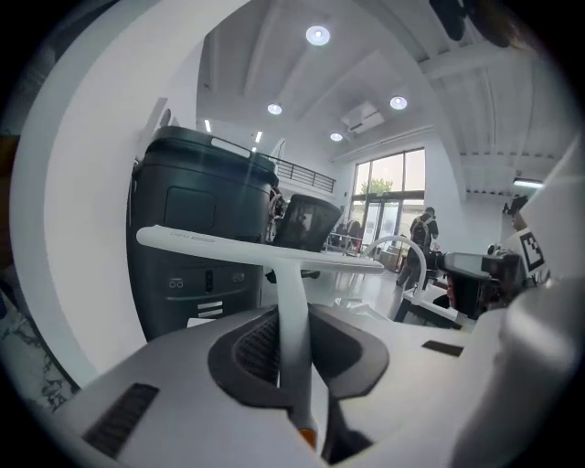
Question: Of the handle at (292,303) and point (209,165), which has the smaller depth?
Answer: the handle at (292,303)

Question: Please tell me the depth of point (385,256) as seen from the camera. In feet, please.
Answer: 12.6 ft

Question: whats closer to the camera point (251,267) or point (409,201)
Answer: point (251,267)

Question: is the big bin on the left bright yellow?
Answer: No, it's a dark, nearly black color.

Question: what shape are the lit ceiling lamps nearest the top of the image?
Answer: Round

Question: Find the real distance, not the image one, between point (385,256) and the handle at (292,303). In feet, please.
Answer: 15.8 ft

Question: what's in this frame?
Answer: A fisheye wrist view of a gripper with a white T-shaped object in front of it, a big dark bin on the left, and a bright high-ceilinged room with tall windows and a person in the background.

